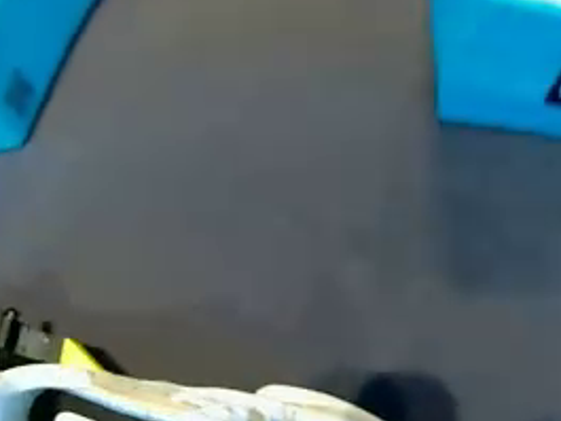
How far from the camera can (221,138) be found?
0.373 meters

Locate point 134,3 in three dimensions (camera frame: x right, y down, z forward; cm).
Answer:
(-19.2, -25.8, 48.9)

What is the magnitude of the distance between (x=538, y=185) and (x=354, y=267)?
0.546 ft

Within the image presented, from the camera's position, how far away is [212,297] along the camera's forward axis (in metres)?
0.317

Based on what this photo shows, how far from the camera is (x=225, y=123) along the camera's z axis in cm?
38.0

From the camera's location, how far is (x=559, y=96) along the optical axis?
288mm

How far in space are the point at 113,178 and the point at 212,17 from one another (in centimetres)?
19.8

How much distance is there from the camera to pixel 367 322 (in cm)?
29.2

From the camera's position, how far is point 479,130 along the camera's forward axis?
0.345 m

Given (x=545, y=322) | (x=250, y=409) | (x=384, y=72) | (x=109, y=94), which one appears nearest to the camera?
(x=250, y=409)

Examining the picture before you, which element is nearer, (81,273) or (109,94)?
(81,273)

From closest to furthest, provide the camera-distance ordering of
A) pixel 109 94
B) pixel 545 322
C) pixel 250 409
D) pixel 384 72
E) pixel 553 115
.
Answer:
pixel 250 409, pixel 545 322, pixel 553 115, pixel 384 72, pixel 109 94

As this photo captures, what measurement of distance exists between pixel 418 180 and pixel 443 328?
116 millimetres

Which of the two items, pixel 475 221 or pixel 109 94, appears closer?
pixel 475 221

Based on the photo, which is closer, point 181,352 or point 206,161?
point 181,352

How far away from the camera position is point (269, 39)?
418mm

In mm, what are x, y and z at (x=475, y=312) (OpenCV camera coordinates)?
(135, 69, 283)

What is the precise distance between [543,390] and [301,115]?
28.8 cm

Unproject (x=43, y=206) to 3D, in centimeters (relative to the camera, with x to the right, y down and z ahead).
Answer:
(-22.5, -1.7, 38.0)

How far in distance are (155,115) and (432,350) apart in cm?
31.1

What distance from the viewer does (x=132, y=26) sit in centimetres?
46.6

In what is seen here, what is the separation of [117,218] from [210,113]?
118mm

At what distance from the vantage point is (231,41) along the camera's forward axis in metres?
0.425
